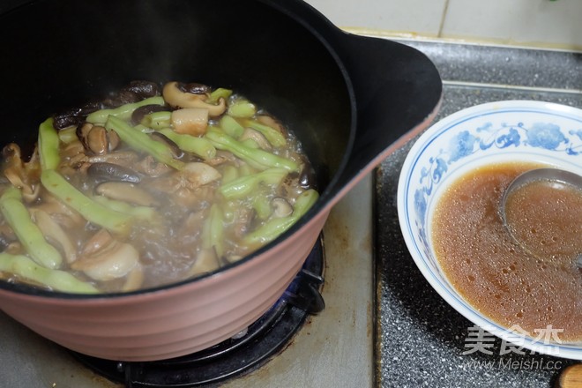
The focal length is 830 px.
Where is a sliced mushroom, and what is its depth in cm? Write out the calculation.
Location: (107, 258)
Endpoints: (71, 264), (138, 255)
Apparent size = √((138 − 71)² + (264 − 255)²) = 68 px
Physical size ≈ 3.7 cm
Distance from the camera = focal length × physical size ÷ apparent size = 830 × 3.7 ÷ 68 = 45.2 cm
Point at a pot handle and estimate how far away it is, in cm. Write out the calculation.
Location: (385, 94)
Endpoints: (376, 161), (394, 41)
Apparent size = √((394 − 376)² + (161 − 41)²) = 121 px
Physical size ≈ 6.1 cm
Distance from the camera = focal length × physical size ÷ apparent size = 830 × 6.1 ÷ 121 = 41.8 cm
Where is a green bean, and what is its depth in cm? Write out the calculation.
Location: (249, 152)
Endpoints: (205, 135), (298, 170)
Apparent size = √((298 − 205)² + (170 − 135)²) = 99 px
Physical size ≈ 6.3 cm
Distance from the camera = focal length × physical size ÷ apparent size = 830 × 6.3 ÷ 99 = 52.8 cm
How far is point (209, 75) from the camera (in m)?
0.56
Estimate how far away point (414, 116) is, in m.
0.39
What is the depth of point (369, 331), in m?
0.50
